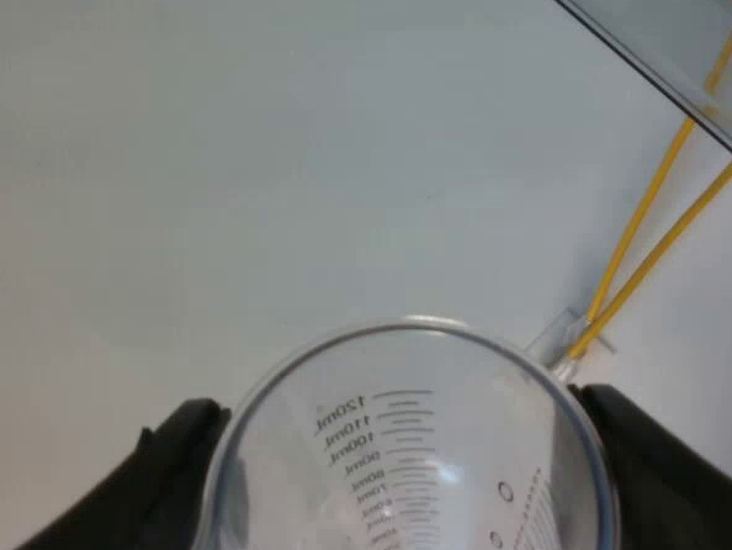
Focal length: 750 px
Operator: Estimate the distance from the camera to the bean hopper at (662, 33).
[a] 0.861 metres [b] 0.437 metres
Robot: [a] 0.861 metres
Operator: Could you check if pixel (385, 350) is closer to the camera than 0.05 metres?
[a] Yes [b] No
Robot: [b] No
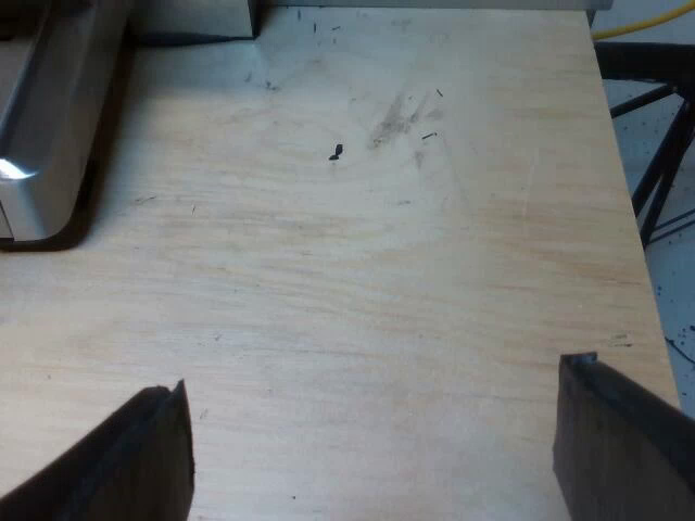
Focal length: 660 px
Operator: Estimate the distance from the camera to the machine at (45, 130).
[a] 0.321 metres [b] 0.150 metres
Robot: [a] 0.321 metres
Operator: Could you check if pixel (312, 416) is closer to the camera than 0.7 metres?
[a] No [b] Yes
Robot: [b] Yes
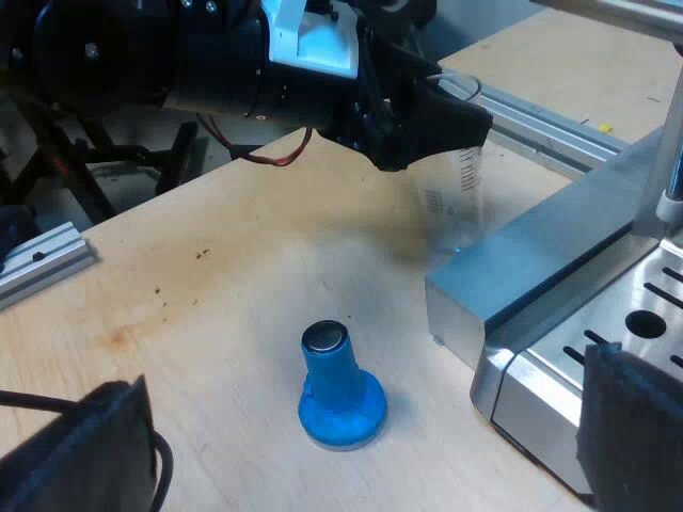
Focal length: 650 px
Operator: Estimate the distance from the camera to the blue tamper at (342, 390).
[a] 0.351 metres [b] 0.230 metres
Robot: [a] 0.351 metres
Operator: Could you check if pixel (597, 41) is closer to the camera than 1.2 metres?
[a] Yes [b] No
Robot: [a] Yes
